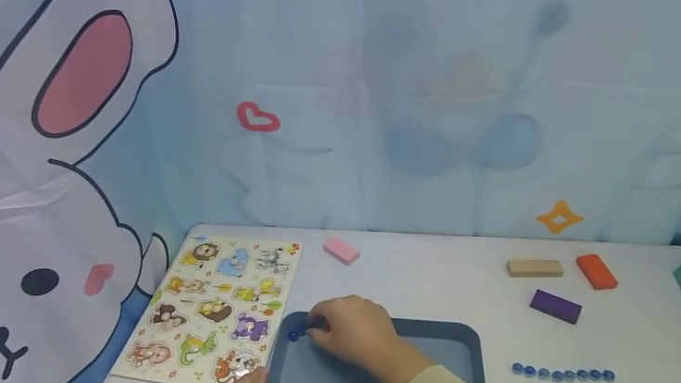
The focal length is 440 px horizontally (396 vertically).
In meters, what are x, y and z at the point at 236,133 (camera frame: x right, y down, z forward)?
(-0.165, -0.102, 0.691)

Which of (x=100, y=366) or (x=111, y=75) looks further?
(x=100, y=366)

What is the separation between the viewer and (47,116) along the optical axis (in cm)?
46.6

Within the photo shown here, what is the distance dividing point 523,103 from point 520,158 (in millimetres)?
102

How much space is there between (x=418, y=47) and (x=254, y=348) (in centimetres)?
50.7

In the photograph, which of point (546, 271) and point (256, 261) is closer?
point (546, 271)

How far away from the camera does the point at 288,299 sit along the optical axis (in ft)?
2.282

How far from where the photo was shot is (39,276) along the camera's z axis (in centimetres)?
51.1

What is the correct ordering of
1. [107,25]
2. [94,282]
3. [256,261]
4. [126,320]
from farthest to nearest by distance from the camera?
1. [256,261]
2. [126,320]
3. [94,282]
4. [107,25]

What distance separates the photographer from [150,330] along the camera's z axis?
66.9 centimetres

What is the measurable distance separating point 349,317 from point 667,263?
1.666 feet

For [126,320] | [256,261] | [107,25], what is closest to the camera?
[107,25]

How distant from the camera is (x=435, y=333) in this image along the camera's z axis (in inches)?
24.28

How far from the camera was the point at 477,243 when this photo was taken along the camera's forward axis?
0.778m

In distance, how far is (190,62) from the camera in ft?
1.932

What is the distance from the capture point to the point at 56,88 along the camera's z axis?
1.529 feet

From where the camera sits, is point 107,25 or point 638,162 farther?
point 638,162

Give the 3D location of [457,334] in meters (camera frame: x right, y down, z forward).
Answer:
(0.156, 0.212, 0.601)

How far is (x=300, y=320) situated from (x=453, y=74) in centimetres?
42.8

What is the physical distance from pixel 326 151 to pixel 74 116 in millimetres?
350

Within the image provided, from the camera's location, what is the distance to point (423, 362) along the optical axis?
19.26 inches

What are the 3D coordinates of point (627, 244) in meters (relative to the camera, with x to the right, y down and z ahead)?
(0.454, 0.095, 0.734)

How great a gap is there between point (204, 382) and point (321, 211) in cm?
35.4
